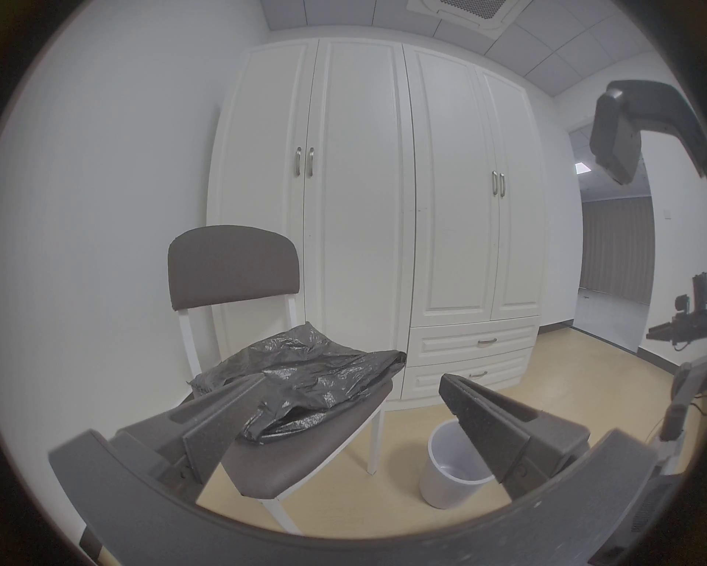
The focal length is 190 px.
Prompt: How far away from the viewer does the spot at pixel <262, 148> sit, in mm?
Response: Approx. 573mm

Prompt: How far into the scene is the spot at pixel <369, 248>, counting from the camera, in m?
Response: Approx. 0.660m

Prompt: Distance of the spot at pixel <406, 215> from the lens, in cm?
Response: Approx. 64.6cm

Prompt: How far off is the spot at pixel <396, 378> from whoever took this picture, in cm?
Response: Approx. 75.6cm

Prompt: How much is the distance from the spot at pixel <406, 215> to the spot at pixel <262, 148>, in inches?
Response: Approx. 23.3in

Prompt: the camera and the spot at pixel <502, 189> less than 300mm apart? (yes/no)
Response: No

